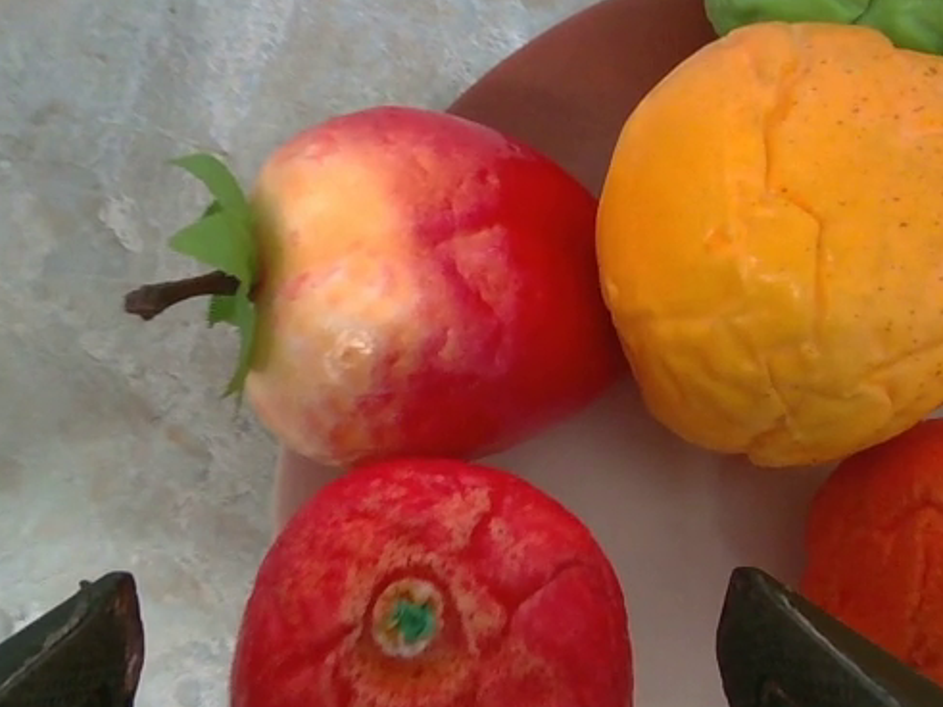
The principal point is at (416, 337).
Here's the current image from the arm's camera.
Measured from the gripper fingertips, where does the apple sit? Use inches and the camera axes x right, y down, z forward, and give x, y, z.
[-0.1, -1.7, 0.3]
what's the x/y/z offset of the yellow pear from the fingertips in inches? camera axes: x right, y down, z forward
[1.8, -1.8, -0.1]
